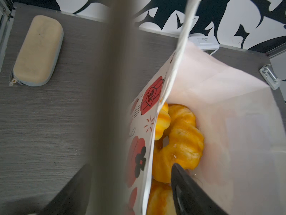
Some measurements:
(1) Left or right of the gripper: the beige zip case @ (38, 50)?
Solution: left
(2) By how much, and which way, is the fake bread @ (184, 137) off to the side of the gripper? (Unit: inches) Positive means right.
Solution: 3.7
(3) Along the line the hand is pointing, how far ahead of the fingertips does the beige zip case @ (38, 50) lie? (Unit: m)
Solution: 0.261
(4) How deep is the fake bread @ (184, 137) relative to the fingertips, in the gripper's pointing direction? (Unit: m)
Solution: 0.095
